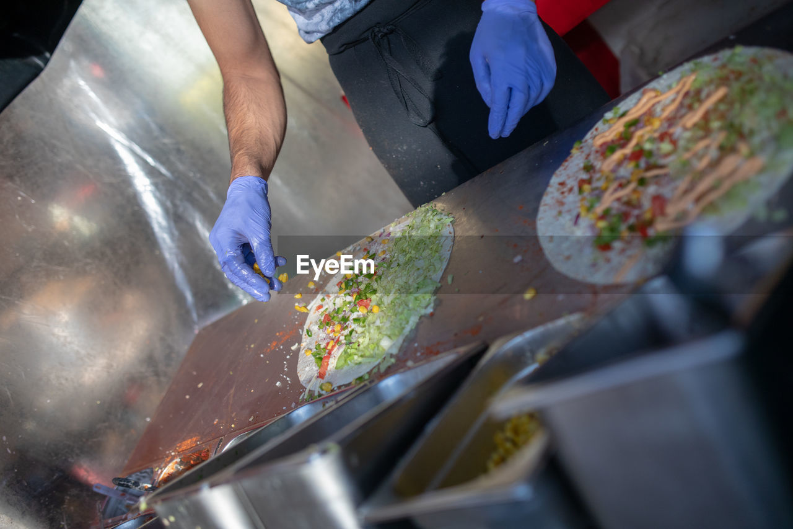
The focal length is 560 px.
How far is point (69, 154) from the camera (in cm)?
120.4
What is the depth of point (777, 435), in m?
0.327
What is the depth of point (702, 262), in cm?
43.4
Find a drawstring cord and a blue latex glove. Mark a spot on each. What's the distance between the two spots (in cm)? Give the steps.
Drawstring cord: at (401, 73), depth: about 89.7 cm
Blue latex glove: at (246, 238), depth: about 86.6 cm
Gap in the image plane: about 35.7 cm
Depth gap = 89.7 - 86.6 = 3.1 cm
Total distance = sqrt(gap in the image plane^2 + depth gap^2) = sqrt(35.7^2 + 3.1^2) = 35.8 cm
